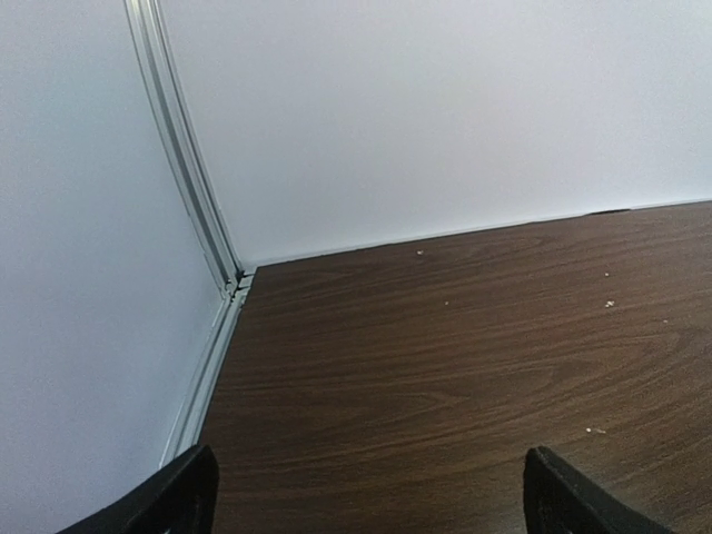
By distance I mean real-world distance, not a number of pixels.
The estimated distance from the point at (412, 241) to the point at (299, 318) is 6.7 in.
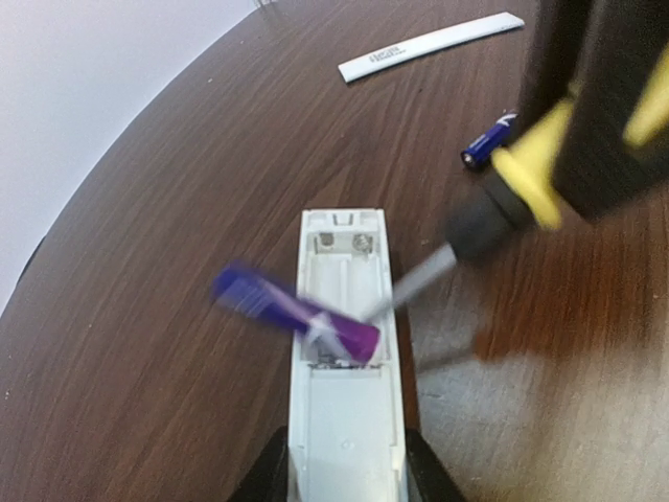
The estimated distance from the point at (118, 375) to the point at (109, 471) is 2.1 in.
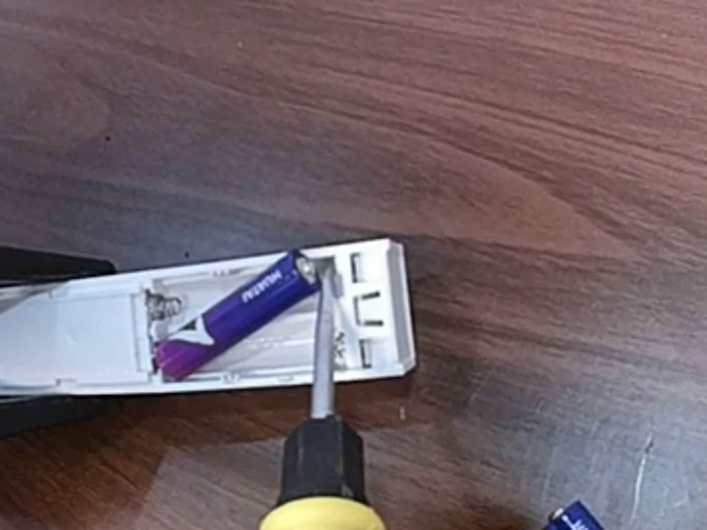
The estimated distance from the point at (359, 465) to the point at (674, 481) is 3.0 in.
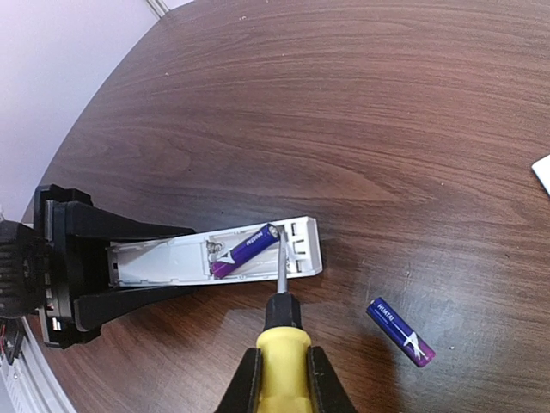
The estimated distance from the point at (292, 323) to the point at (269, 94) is 8.5 in.
